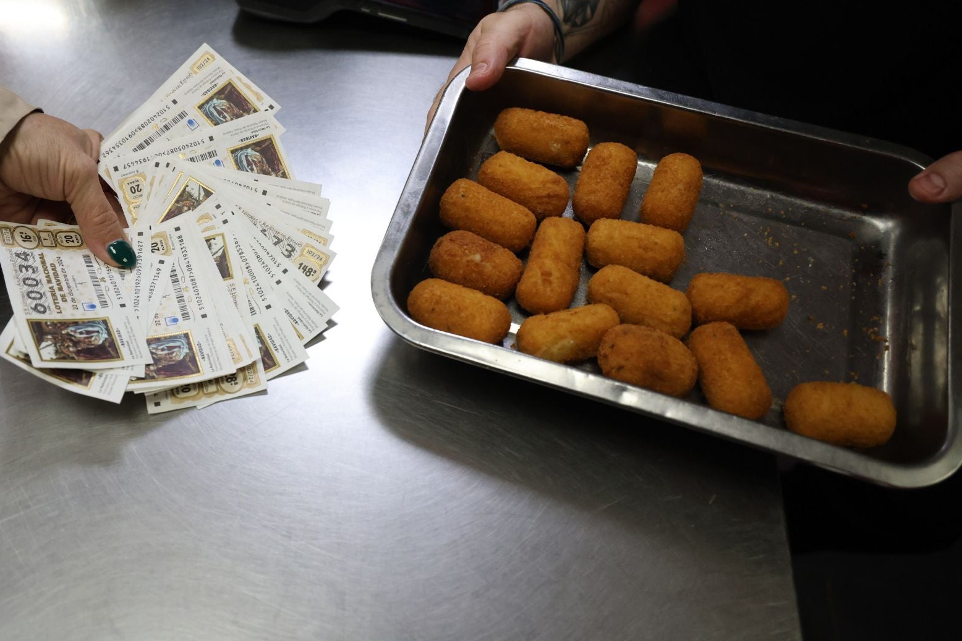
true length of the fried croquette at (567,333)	0.06 meters
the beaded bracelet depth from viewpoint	0.66 meters
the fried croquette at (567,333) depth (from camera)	0.53 meters
